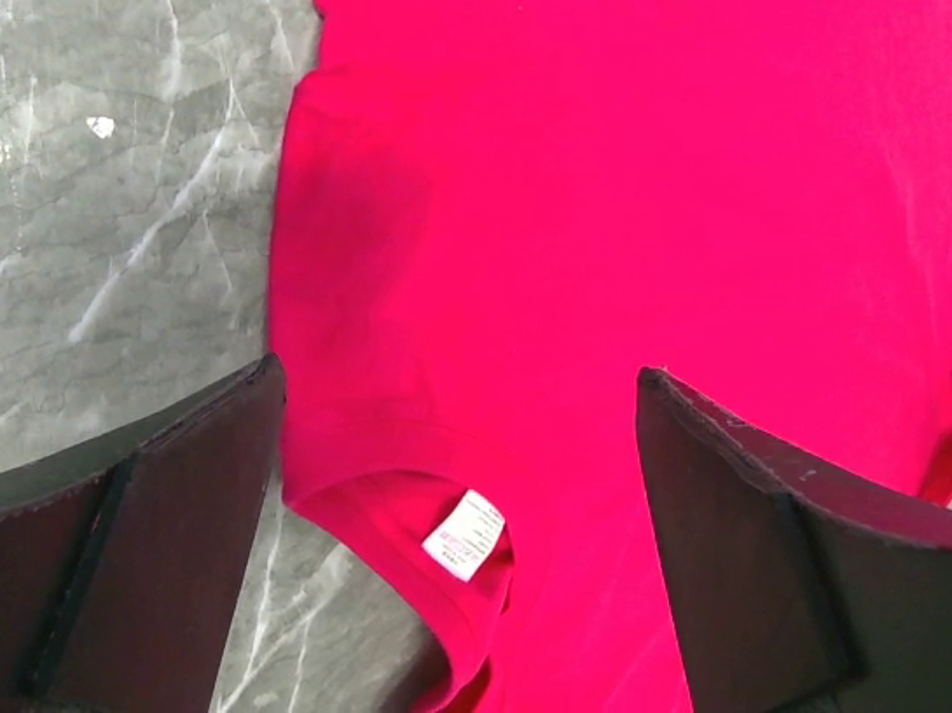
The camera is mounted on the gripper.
### Planning a pinch grasp: is the small white label located at 465,537 narrower than the 5 centimeters finger gap? Return JSON.
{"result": true}

### depth from camera for the small white label located at 465,537
Give it in cm. Roughly is fine. Return JSON.
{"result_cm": 29}

### How far back from the lens is the red cloth? Give it in cm. Roughly is fine. Return JSON.
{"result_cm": 32}

